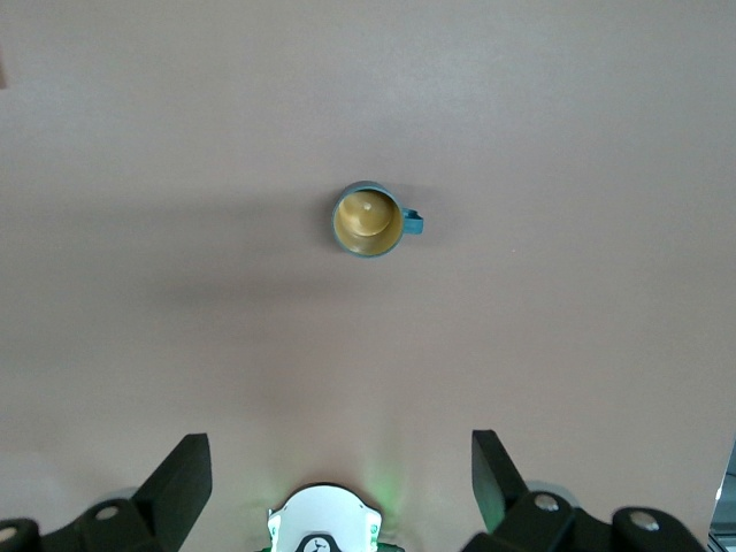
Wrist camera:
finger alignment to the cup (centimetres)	1.7 to the right, 8.4 up
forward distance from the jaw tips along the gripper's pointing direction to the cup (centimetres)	44.1
